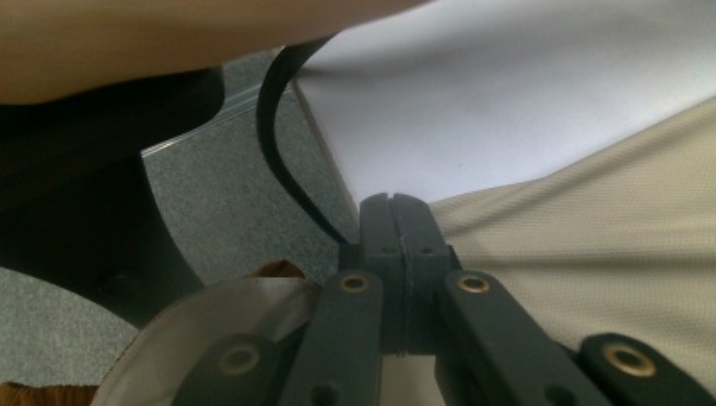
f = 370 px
Checking: how far is pixel 218,88 from my camera right now? [cm] -> 14.7 cm
So is pixel 242,126 further from the camera than 70 cm, would you say? -> Yes
So how far away from us is pixel 434,122 in this picture? [cm] -> 16.3 cm
Between pixel 242,126 and pixel 434,122, what's the distance? [cm] -> 112.0 cm
Calculate the distance from pixel 434,171 to pixel 218,88. [cm] -> 9.4 cm
